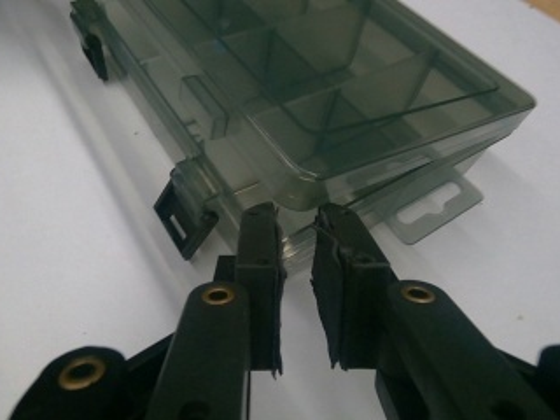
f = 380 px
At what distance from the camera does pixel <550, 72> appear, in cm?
Maybe 26.3 centimetres.
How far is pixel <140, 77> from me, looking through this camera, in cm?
Roughly 14.8 centimetres from the viewpoint.
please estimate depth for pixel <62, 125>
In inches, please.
It's about 7.1 inches away.
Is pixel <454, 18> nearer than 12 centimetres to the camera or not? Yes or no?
no
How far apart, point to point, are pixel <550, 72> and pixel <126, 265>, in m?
The distance is about 0.292 metres.
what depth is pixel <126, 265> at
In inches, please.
Depth: 5.8 inches.
